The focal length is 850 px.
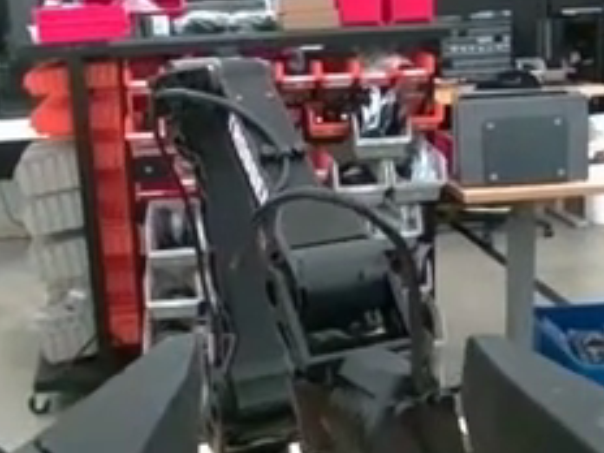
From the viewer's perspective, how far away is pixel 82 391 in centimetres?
269.0

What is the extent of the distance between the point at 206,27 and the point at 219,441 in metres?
1.691

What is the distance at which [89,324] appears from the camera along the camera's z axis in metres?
2.749

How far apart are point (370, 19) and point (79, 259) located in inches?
47.04

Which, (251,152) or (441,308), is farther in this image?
(441,308)

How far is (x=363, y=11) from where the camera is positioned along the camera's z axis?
222.7cm

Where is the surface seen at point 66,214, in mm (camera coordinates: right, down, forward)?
(-743, -36, 2607)

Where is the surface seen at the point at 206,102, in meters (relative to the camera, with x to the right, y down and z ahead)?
(-0.074, -0.095, 0.644)

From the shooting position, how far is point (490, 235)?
159.84 inches

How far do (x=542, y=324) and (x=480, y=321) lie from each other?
465 millimetres

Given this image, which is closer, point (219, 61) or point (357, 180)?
point (219, 61)

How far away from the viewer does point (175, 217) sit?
93.79 inches

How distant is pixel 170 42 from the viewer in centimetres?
220.2

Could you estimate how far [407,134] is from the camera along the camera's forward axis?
7.358 feet

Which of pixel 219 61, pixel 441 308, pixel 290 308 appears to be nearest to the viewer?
pixel 290 308

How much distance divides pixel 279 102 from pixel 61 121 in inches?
81.94

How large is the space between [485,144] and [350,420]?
1929 millimetres

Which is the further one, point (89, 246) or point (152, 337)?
point (89, 246)

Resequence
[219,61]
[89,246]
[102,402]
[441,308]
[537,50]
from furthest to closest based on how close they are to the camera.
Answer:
[537,50], [441,308], [89,246], [219,61], [102,402]

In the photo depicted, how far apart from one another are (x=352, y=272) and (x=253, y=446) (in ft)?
0.809

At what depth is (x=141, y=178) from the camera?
8.122 ft

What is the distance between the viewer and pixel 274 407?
0.666m

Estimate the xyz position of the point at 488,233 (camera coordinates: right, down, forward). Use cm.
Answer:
(87.8, 3.2, 407.5)
